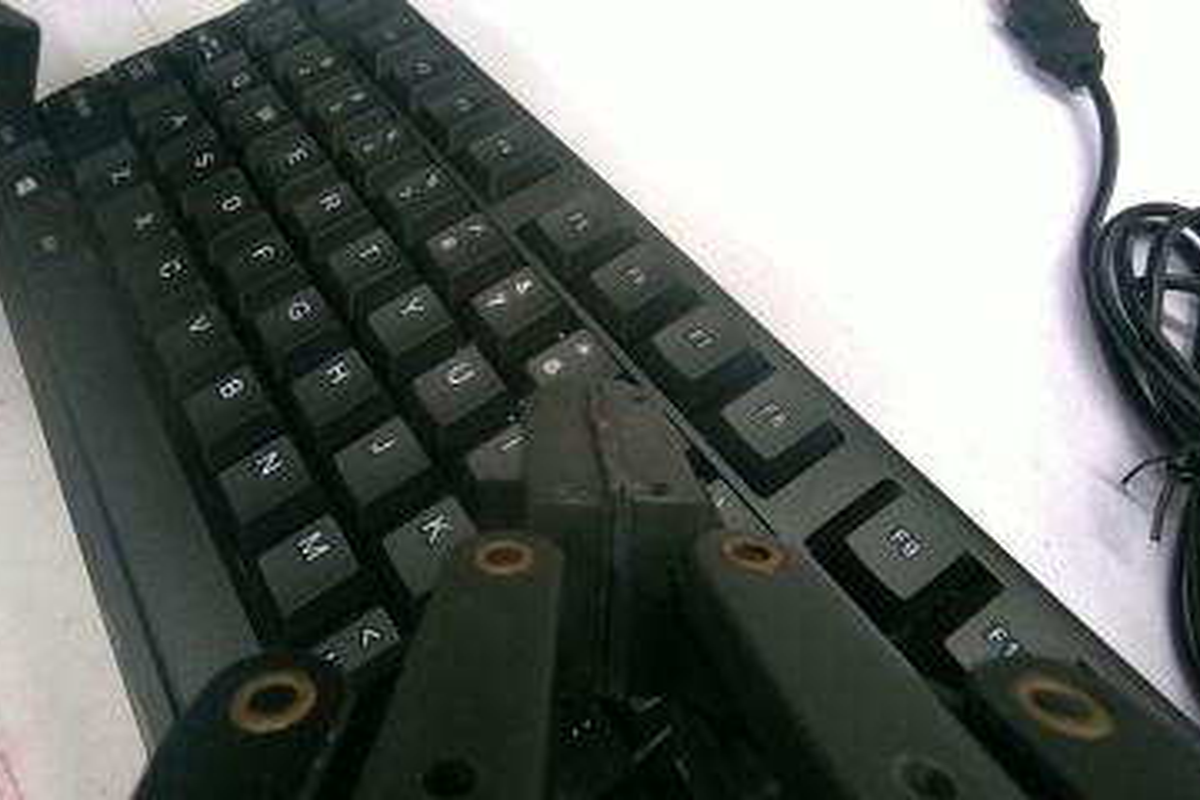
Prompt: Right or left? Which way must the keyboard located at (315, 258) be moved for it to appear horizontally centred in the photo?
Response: right

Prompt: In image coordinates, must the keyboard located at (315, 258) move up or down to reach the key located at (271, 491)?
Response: down

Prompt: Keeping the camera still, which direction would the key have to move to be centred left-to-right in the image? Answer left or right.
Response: right

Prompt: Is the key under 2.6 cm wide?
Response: Yes

